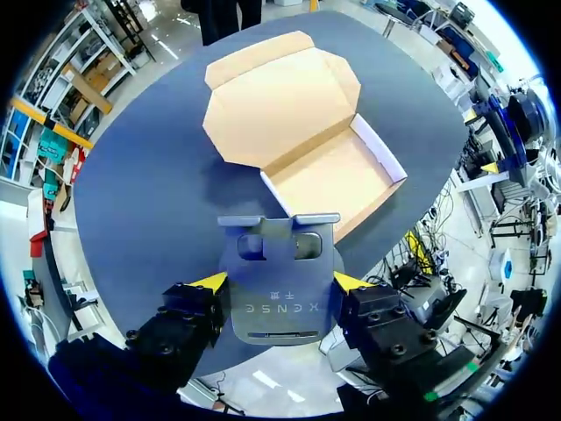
please estimate depth for point (372,255)
282 millimeters
please estimate depth for point (305,199)
291 millimeters
please estimate depth for point (155,116)
324 millimeters
please estimate depth for point (422,224)
1010 millimeters
